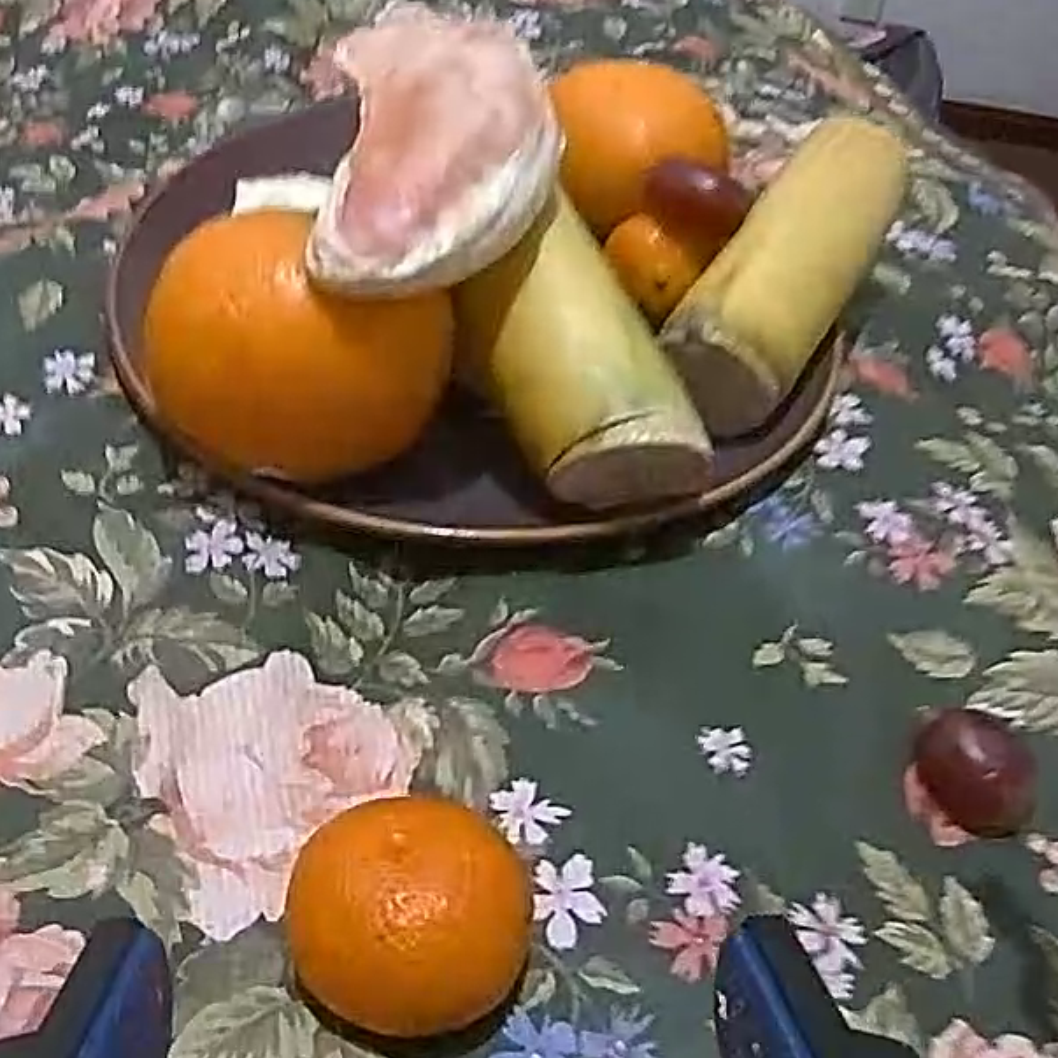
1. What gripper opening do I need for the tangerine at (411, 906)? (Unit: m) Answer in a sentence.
In reality, the tangerine at (411, 906) is 0.04 m wide.
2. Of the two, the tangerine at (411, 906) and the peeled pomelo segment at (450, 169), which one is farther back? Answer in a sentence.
Of the tangerine at (411, 906) and the peeled pomelo segment at (450, 169), the one sitting further away is the peeled pomelo segment.
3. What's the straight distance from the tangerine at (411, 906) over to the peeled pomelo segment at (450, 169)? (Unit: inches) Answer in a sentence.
The tangerine at (411, 906) and the peeled pomelo segment at (450, 169) are 5 in apart.
